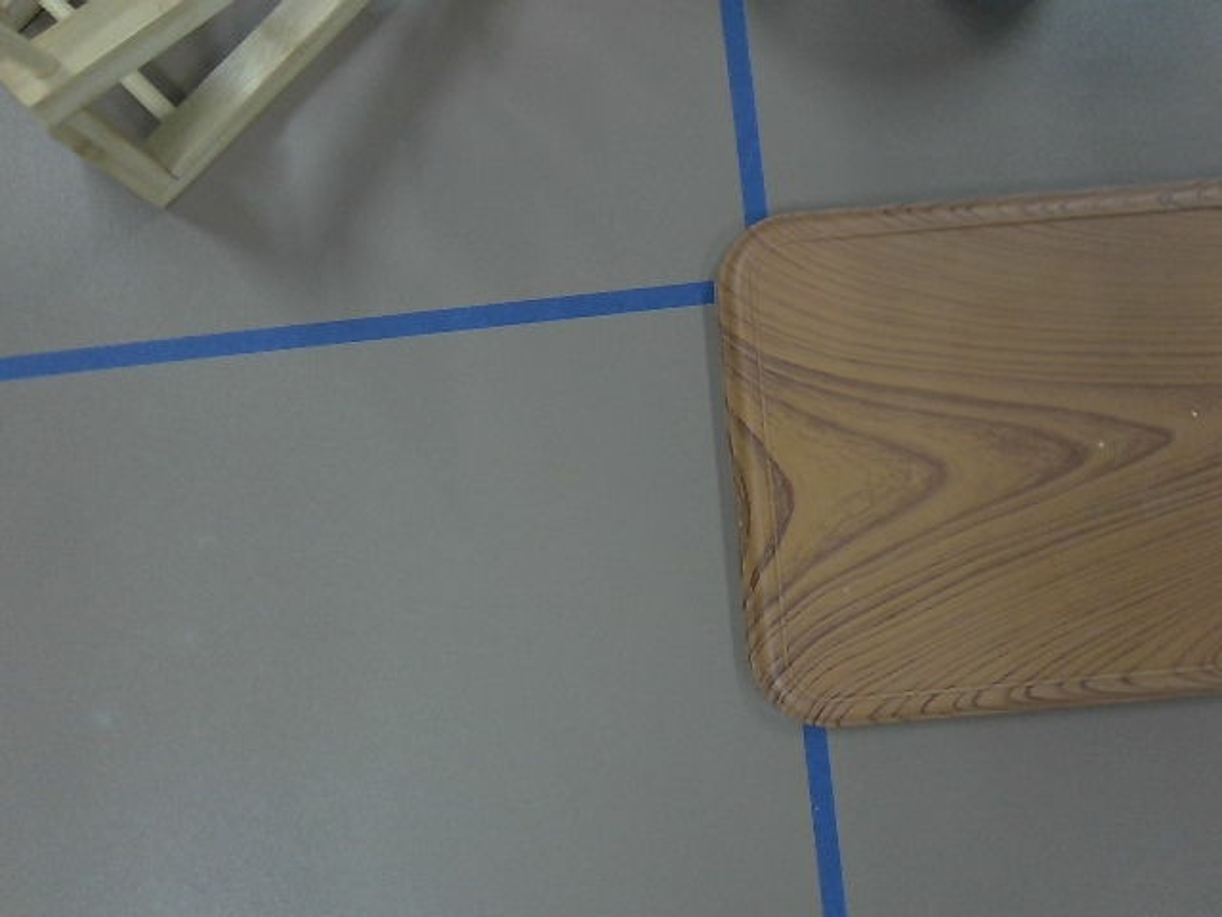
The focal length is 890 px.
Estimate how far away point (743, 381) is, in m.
0.37
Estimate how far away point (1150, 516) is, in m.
0.37
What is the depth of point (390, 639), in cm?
38.2
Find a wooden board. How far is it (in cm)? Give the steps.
Position in the image: (974, 390)
Opposite edges: (967, 205), (1006, 710)
Apparent size = sqrt((1006 - 967)^2 + (710 - 205)^2) = 507 px
Real size: about 21.2 cm
Distance from the camera = focal length * real size / apparent size = 890 * 21.2 / 507 = 37.2 cm
